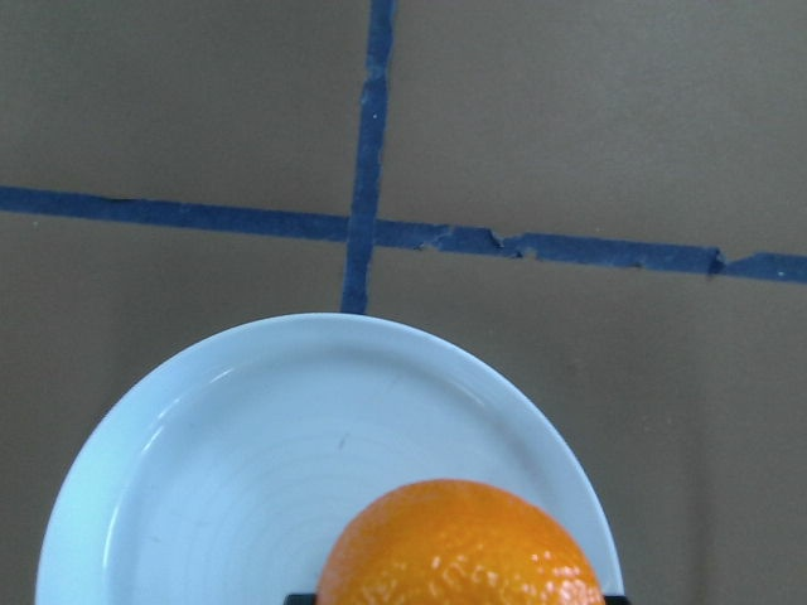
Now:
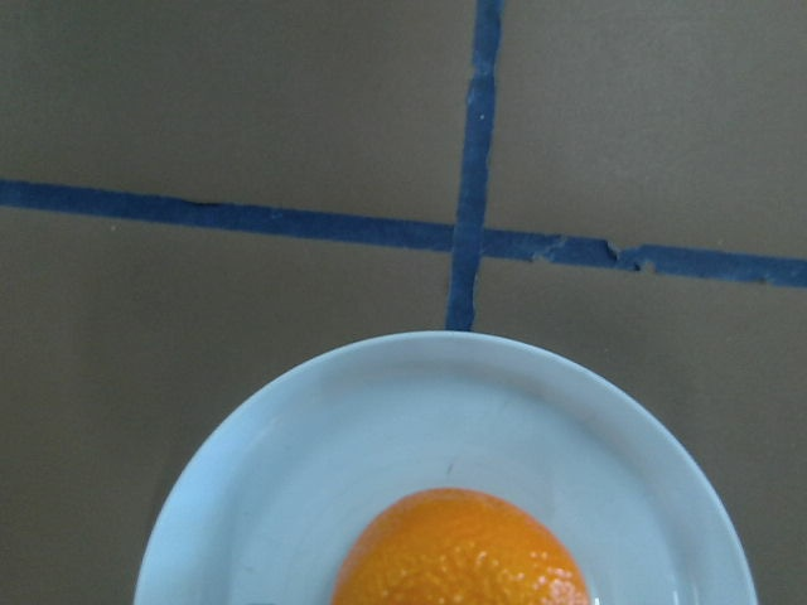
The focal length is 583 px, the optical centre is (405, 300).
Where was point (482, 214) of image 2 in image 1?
[375, 207]
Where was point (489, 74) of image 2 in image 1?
[381, 77]
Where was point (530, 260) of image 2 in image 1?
[419, 248]
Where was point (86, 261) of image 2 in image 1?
[9, 255]
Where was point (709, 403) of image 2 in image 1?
[586, 381]
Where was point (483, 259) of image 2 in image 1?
[375, 248]
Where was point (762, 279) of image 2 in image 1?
[636, 263]
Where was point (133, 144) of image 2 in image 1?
[54, 146]
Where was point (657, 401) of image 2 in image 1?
[537, 379]
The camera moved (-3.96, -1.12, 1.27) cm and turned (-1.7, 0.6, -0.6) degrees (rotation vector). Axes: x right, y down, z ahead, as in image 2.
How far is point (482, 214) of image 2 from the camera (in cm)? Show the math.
In image 1: (375, 207)
Lens distortion: small
Corrected for the turn = (375, 207) rotated by (1.7, -0.6, 0.6) degrees = (370, 189)
Shift in x = 370 − 482 = -112 px
Pixels from centre = 370 − 405 = -35 px
Depth = (focal length × move right − pixels from centre × move ahead) ÷ shift = (583 × (-3.96) − (-35) × 1.27) ÷ (-112) = (-2308.68 − (-44.45)) ÷ (-112) = -2264.23 ÷ (-112) = 20.2 cm
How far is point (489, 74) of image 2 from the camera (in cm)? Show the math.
In image 1: (381, 77)
Lens distortion: small
Corrected for the turn = (381, 77) rotated by (1.7, -0.6, 0.6) degrees = (377, 57)
Shift in x = 377 − 489 = -112 px
Pixels from centre = 377 − 405 = -28 px
Depth = (focal length × move right − pixels from centre × move ahead) ÷ shift = (583 × (-3.96) − (-28) × 1.27) ÷ (-112) = (-2308.68 − (-35.56)) ÷ (-112) = -2273.12 ÷ (-112) = 20.3 cm
